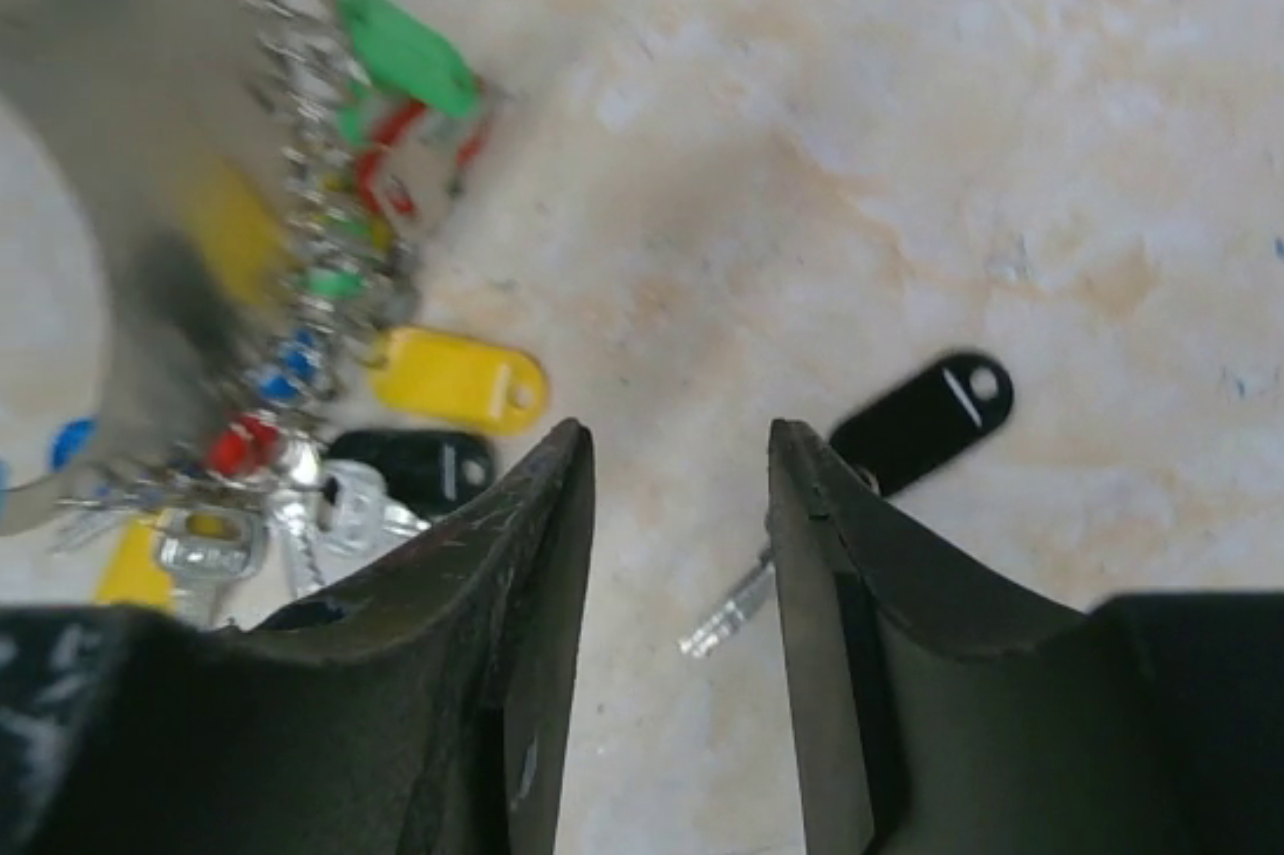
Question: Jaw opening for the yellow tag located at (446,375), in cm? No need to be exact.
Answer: 2

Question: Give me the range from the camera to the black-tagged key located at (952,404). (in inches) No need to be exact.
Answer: 9

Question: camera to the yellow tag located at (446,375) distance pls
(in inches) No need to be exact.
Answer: 9

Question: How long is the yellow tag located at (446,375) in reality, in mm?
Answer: 46

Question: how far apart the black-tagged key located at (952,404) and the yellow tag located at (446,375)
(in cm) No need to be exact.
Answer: 13

